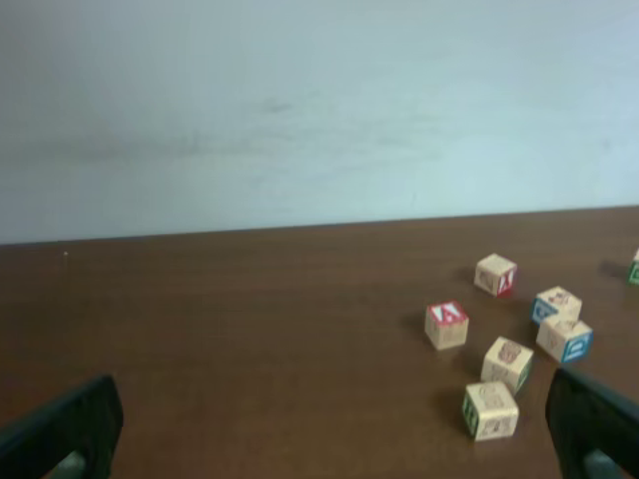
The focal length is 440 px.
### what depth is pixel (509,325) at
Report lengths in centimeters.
43.4 cm

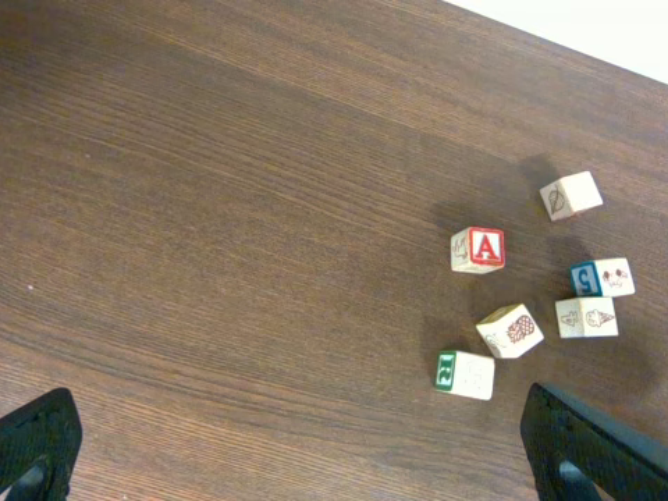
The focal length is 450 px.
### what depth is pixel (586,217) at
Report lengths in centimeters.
43.0 cm

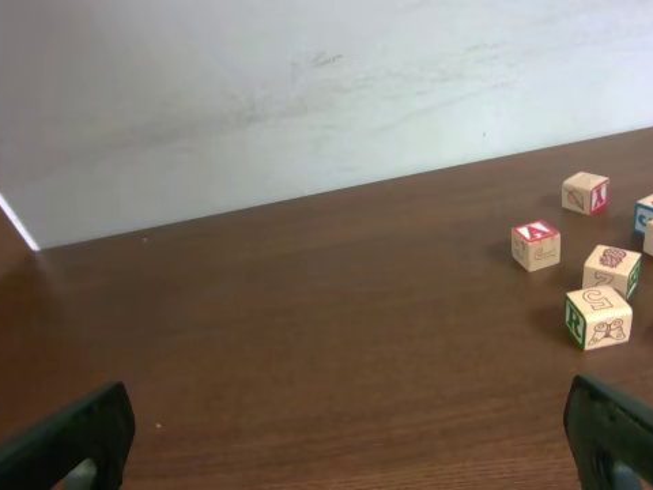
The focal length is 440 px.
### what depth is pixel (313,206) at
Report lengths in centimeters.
61.1 cm

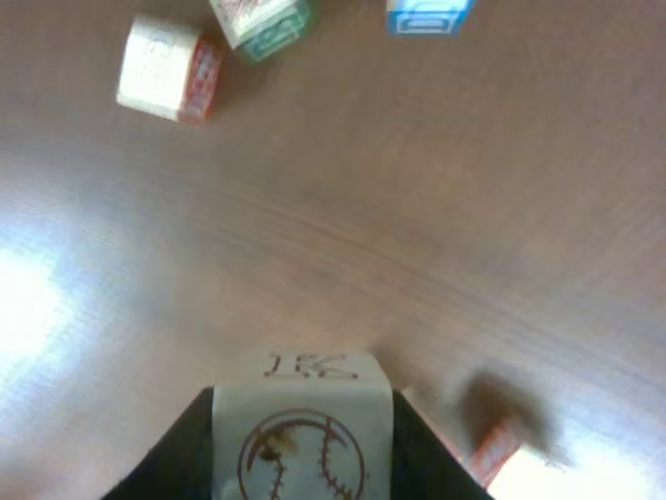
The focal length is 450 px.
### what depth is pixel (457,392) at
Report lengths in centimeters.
22.2 cm

